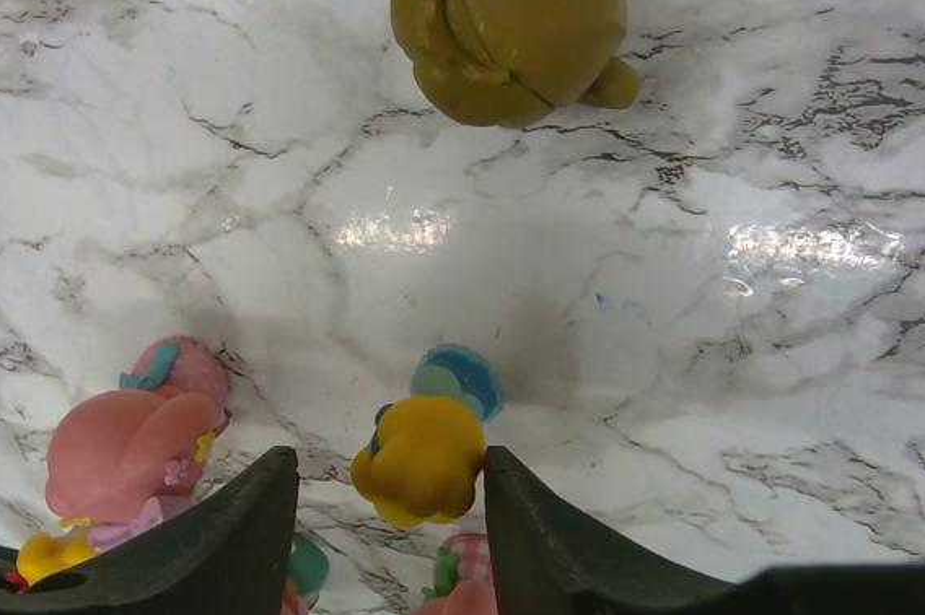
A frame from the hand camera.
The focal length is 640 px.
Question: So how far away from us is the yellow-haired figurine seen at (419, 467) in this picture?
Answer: approx. 13.5 cm

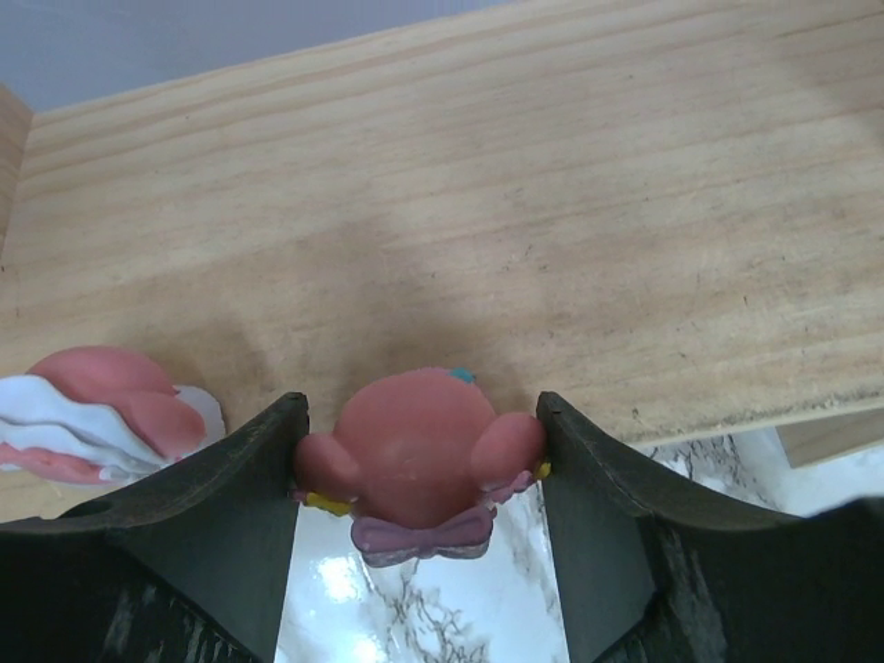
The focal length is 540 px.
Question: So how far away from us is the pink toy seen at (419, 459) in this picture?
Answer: approx. 11.5 cm

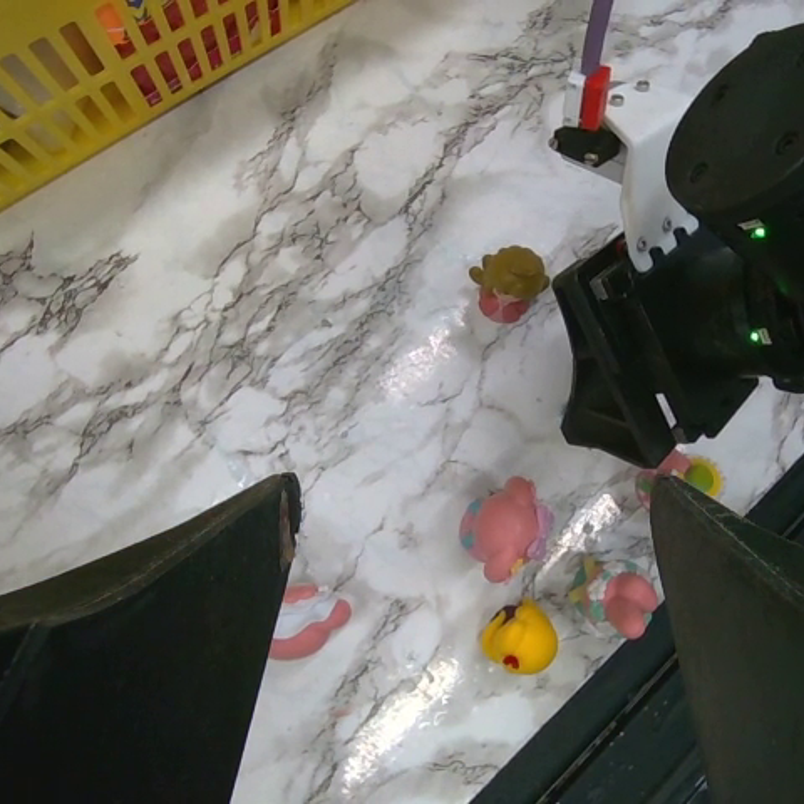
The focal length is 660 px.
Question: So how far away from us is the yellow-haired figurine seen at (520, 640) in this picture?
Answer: approx. 35.1 cm

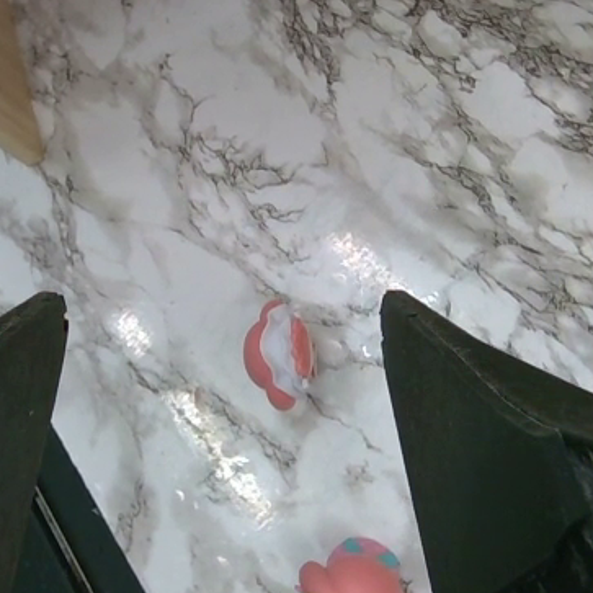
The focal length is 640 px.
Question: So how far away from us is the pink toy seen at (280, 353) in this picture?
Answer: approx. 33.7 cm

